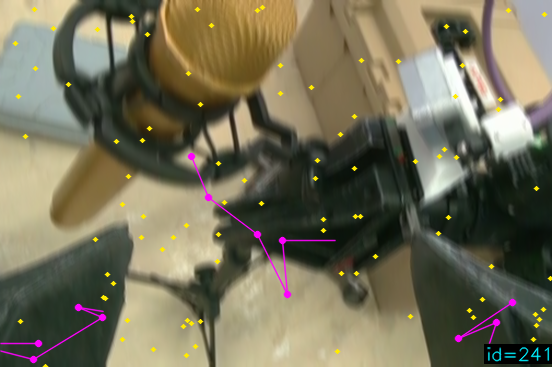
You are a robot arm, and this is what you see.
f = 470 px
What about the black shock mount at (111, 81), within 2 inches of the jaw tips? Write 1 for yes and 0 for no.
0
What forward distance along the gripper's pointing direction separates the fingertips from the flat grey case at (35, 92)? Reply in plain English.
The axial distance from the jaws to the flat grey case at (35, 92) is 11.4 inches.
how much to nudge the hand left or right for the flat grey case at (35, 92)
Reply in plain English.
The lateral shift required before the jaws line up with the flat grey case at (35, 92) is 10.1 inches left.
